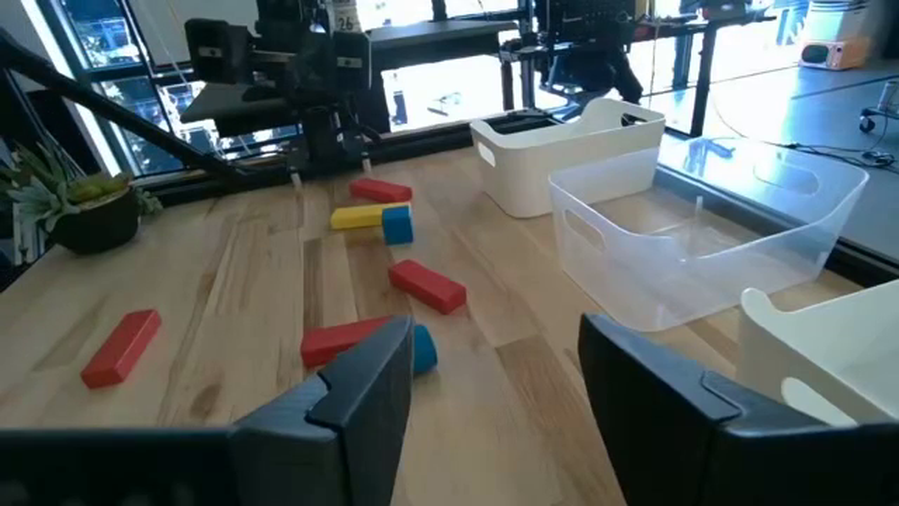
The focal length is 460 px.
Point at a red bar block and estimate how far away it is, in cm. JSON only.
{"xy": [114, 360], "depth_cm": 33.7}
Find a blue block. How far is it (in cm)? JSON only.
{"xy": [395, 215], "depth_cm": 47.3}
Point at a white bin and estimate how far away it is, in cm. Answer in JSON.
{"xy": [660, 259], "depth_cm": 28.5}
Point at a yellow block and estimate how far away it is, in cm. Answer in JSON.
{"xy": [357, 217], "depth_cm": 51.6}
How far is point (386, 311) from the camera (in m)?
0.380
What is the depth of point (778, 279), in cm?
33.6
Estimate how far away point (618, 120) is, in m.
0.573
